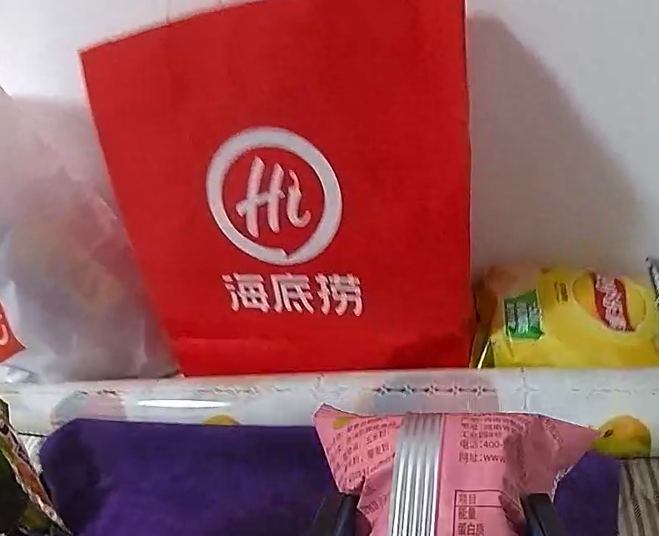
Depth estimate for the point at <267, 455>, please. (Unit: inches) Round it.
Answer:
Maybe 12 inches.
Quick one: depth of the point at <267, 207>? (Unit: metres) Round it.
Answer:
About 0.30 metres.
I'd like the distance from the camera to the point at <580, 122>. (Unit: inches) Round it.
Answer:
13 inches or so.
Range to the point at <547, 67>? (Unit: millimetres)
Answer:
Around 322 millimetres.
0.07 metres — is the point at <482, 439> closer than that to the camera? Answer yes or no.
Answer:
No.
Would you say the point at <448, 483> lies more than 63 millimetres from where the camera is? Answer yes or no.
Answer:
Yes.
